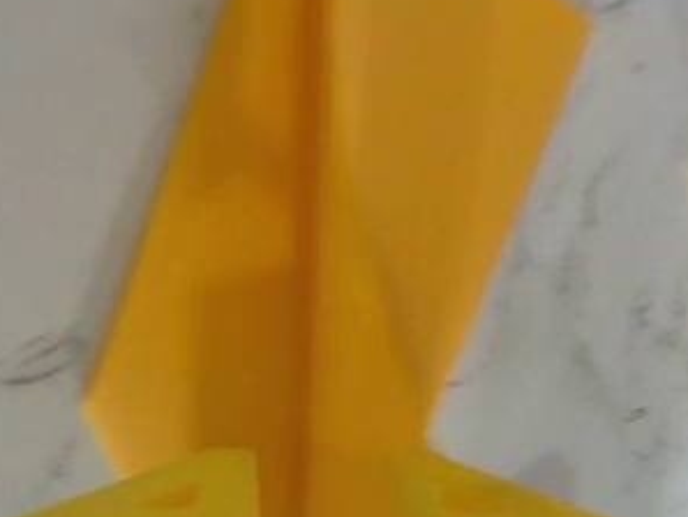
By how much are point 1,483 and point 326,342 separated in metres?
0.065

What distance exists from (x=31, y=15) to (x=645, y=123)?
0.176m

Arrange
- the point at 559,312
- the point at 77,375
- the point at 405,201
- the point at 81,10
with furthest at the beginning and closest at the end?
the point at 559,312, the point at 405,201, the point at 77,375, the point at 81,10

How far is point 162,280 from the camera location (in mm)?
145

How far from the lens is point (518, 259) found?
0.220 meters

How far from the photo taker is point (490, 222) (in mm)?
205

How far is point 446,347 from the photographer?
0.689 feet

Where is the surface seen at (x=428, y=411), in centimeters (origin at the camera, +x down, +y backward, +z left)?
(3.6, -21.3, -2.0)

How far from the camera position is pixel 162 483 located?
82 millimetres

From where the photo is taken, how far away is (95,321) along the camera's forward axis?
13.9cm

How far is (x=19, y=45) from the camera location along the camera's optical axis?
0.380 ft

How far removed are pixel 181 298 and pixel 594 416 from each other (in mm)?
174

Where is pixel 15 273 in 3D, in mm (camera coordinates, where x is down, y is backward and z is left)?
(2, -127, 47)

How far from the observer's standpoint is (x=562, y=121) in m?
0.213

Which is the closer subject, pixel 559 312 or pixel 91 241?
pixel 91 241

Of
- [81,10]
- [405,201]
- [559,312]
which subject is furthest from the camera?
[559,312]

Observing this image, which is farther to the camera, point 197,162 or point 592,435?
point 592,435

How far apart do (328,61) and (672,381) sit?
217 millimetres

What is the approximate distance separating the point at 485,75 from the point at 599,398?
5.20 inches

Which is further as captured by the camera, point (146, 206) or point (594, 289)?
point (594, 289)

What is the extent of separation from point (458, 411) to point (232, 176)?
0.103 m

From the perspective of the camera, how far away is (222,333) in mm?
158

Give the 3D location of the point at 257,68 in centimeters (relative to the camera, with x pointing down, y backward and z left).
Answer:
(-3.1, -14.4, 1.4)
